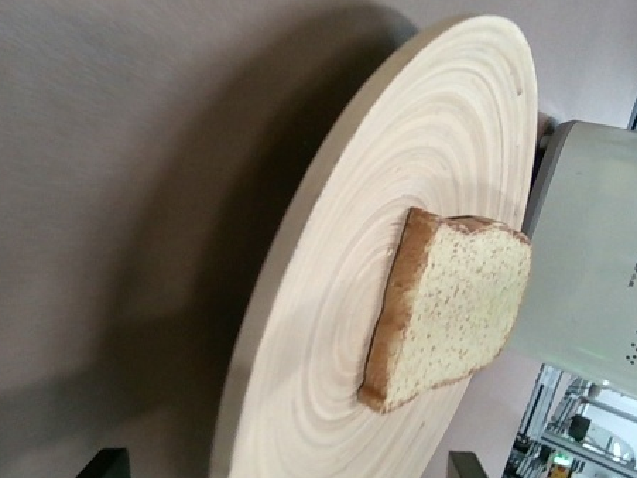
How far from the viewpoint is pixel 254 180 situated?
202 millimetres

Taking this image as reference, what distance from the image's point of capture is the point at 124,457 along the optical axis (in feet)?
0.47

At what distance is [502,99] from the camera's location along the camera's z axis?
0.989ft

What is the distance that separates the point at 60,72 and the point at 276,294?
77 millimetres

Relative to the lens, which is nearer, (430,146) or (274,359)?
(274,359)

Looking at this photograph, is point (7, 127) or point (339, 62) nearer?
point (7, 127)

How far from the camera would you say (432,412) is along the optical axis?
378 mm

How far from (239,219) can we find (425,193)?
0.380 feet

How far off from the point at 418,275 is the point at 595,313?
307mm

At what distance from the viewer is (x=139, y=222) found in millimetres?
163

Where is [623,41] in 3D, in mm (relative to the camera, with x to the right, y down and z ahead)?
(423, -272, 770)

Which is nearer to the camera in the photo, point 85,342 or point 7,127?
point 7,127

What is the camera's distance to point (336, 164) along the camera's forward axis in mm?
166

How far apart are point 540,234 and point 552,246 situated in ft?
0.05

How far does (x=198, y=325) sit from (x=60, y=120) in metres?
0.09

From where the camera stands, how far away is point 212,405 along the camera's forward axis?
217 mm

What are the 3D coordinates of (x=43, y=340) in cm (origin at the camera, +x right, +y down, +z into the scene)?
(-7.5, 2.7, 14.7)

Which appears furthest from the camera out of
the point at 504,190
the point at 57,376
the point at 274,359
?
the point at 504,190

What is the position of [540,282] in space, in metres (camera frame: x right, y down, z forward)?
(0.210, 0.041, 0.514)

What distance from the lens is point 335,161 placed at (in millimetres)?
166

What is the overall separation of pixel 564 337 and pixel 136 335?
441 mm

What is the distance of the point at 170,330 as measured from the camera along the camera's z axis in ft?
0.61

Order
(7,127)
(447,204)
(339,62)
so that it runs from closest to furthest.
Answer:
1. (7,127)
2. (339,62)
3. (447,204)
